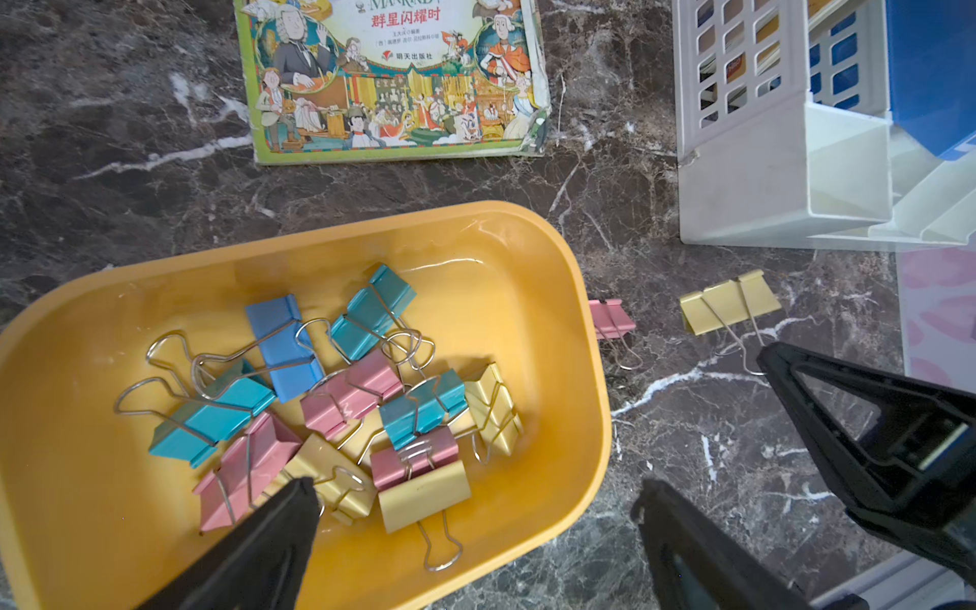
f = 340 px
Determine the length of the teal binder clip near [435, 401].
Options: 0.051m | 0.033m
Answer:
0.051m
distance camera the picture book
Options: 0.101m | 0.049m | 0.210m | 0.023m
Answer:
0.210m
narrower than 0.016m, the teal binder clip near [435, 401]?
Options: Yes | No
Answer:
No
